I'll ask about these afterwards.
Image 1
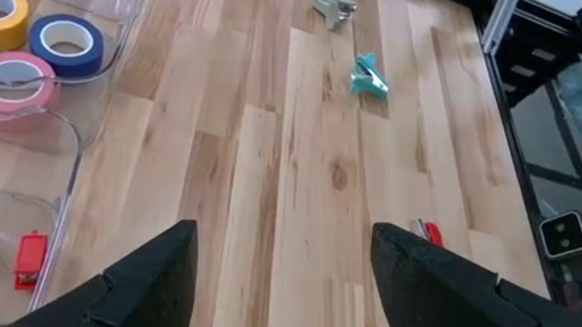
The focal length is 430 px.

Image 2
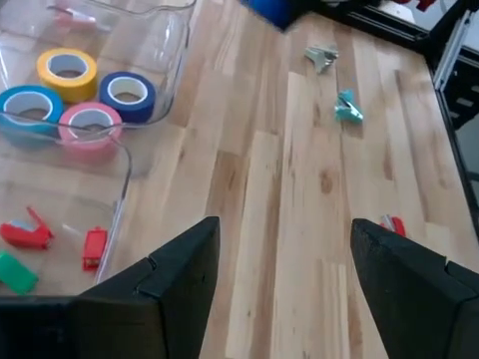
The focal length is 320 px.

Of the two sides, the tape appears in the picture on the left.
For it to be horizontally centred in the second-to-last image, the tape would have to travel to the right.
